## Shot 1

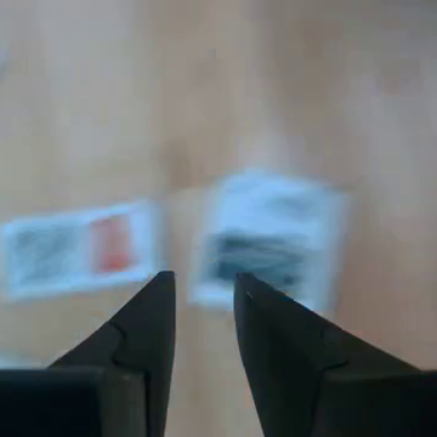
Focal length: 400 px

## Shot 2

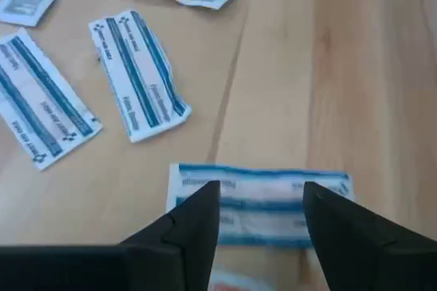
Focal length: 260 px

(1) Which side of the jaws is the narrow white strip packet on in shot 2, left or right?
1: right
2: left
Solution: 2
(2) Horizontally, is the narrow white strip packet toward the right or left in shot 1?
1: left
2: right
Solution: 1
